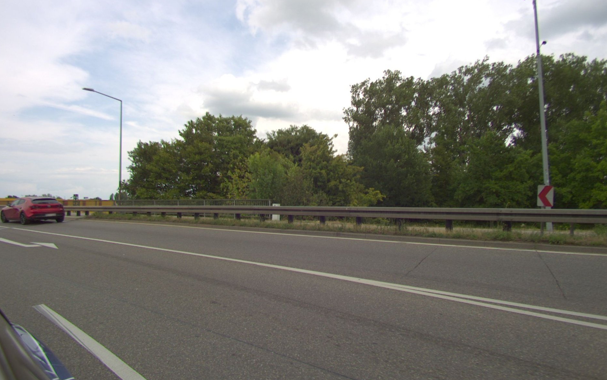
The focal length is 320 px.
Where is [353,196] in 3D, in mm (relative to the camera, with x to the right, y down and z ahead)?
(2947, 390, 19206)

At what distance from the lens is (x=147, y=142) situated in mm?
28094

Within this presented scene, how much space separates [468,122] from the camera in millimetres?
71354

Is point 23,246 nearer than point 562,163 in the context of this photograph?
Yes

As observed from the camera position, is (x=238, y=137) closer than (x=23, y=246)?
No

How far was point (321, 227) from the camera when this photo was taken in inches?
396

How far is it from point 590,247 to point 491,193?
3656cm

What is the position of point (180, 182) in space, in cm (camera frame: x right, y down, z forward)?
(-923, -53, 2406)

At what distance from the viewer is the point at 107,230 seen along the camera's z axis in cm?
1086

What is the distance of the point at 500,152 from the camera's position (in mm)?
40196

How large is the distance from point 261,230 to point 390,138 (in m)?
33.3

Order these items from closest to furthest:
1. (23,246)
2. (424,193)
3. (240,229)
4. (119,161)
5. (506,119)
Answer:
(23,246)
(240,229)
(119,161)
(424,193)
(506,119)

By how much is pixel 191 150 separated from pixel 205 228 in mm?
15191

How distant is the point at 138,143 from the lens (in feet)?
92.4

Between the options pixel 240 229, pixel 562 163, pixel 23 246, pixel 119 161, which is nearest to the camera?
pixel 23 246

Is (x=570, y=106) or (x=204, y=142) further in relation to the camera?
(x=570, y=106)

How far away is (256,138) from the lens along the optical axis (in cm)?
3430

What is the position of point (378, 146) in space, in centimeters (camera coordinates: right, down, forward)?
(959, -536, 4165)

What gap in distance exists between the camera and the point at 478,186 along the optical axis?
1572 inches

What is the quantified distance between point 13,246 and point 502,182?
44.0m

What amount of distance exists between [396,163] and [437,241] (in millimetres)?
34198

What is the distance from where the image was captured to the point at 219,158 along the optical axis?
2550 centimetres

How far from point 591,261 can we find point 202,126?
25.0m
